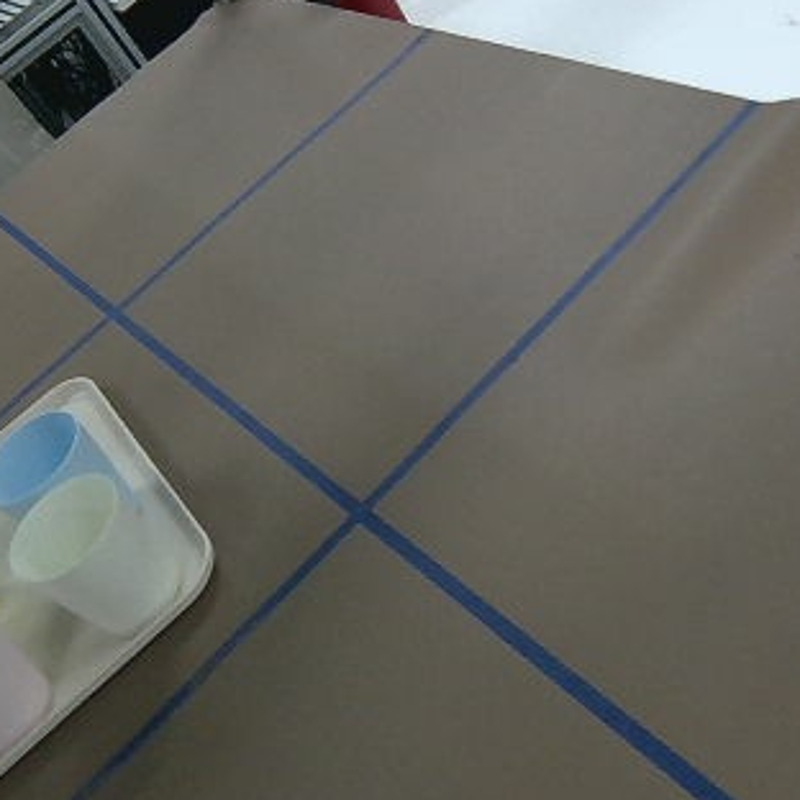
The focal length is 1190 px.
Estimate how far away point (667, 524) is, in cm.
62.2
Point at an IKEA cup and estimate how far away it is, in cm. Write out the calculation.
Position in the image: (83, 547)
Opposite edges: (38, 500), (145, 622)
Size in pixels = sqrt((145 - 38)^2 + (622 - 500)^2) = 162 px
True size ≈ 10.0 cm
Depth = focal length * true size / size in pixels = 1190 * 10.0 / 162 = 73.5 cm
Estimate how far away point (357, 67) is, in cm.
114.6
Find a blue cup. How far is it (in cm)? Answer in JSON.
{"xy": [47, 450], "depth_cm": 80.1}
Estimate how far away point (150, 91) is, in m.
1.329
